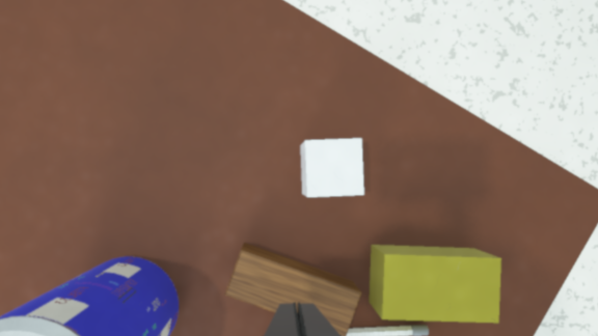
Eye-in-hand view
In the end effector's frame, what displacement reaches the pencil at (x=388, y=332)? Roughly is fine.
right 3 inches / down 2 inches / forward 4 inches
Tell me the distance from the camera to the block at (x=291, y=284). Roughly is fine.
9 inches
